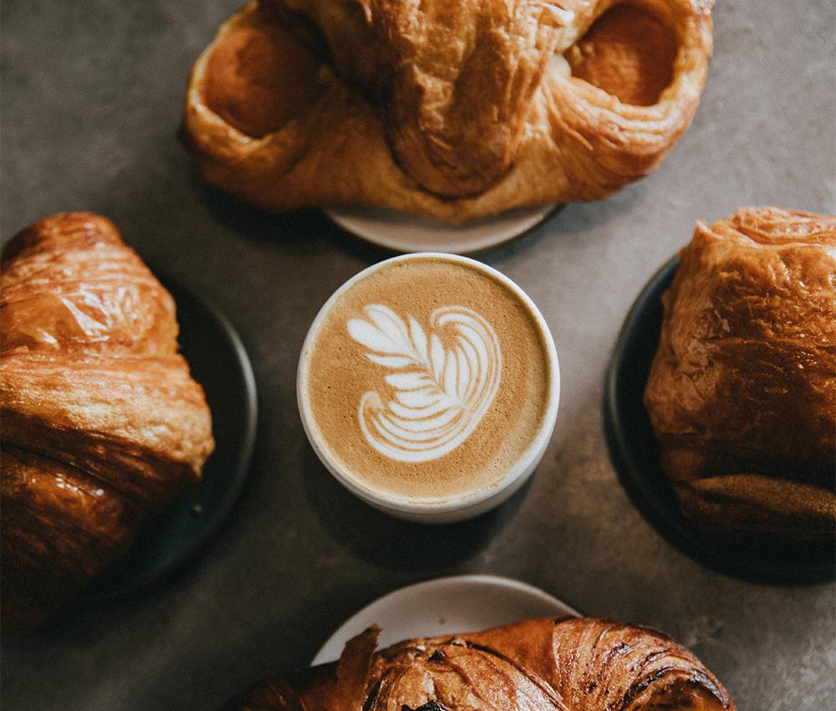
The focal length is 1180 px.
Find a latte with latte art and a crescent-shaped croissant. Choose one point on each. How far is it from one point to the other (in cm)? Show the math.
Latte with latte art: at (425, 380), depth ≈ 38.7 cm
Crescent-shaped croissant: at (506, 672), depth ≈ 37.4 cm
Gap in the image plane ≈ 9.6 cm
Depth gap = 38.7 - 37.4 = 1.3 cm
Total distance = sqrt(gap in the image plane^2 + depth gap^2) = sqrt(9.6^2 + 1.3^2) = 9.7 cm
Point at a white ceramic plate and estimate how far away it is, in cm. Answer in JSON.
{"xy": [446, 611], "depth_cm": 42.6}
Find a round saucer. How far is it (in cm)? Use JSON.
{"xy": [218, 469], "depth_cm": 45.4}
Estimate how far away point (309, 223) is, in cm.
49.3
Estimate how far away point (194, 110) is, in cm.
45.5
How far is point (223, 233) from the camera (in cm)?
49.8
